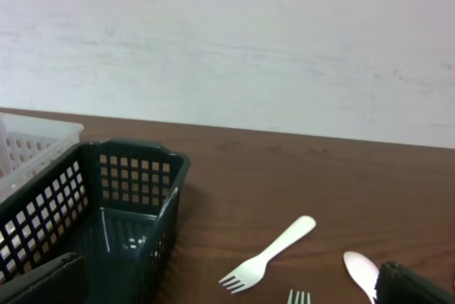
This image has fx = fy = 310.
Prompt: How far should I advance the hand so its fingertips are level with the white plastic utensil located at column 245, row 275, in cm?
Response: 16.3

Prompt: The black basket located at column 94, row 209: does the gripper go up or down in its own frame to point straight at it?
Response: down

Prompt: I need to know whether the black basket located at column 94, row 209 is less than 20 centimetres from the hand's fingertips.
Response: no

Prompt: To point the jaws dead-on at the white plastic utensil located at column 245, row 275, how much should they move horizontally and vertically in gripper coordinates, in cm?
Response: right by 1.5, down by 15.2

